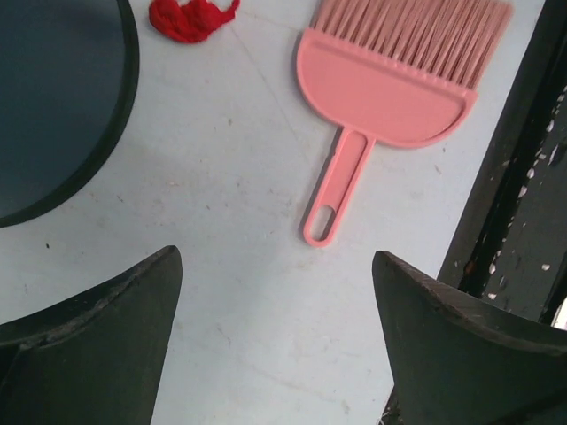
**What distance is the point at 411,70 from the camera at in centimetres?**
24.9

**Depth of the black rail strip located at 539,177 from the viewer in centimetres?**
24.8

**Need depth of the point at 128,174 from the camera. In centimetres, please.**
26.3

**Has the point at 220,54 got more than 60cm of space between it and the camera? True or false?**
False.

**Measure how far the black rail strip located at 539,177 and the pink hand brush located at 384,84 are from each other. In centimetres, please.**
11.7

